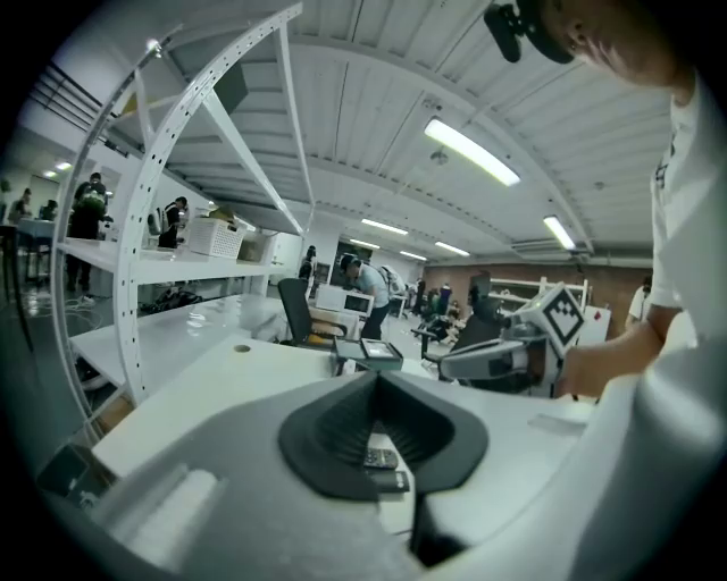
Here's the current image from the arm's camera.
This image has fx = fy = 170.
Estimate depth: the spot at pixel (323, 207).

About 436.7 cm from the camera.

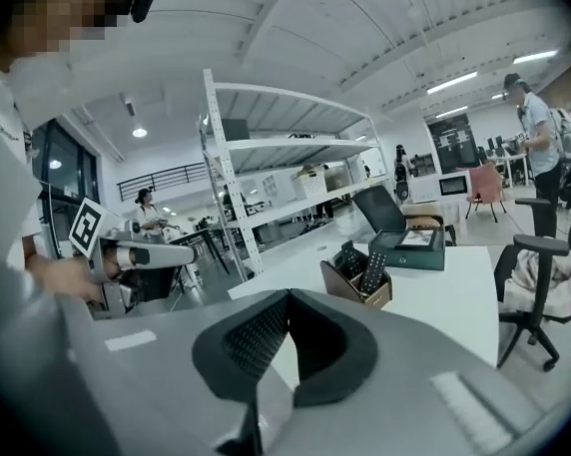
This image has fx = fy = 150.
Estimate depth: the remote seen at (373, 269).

About 31.7 cm from the camera.

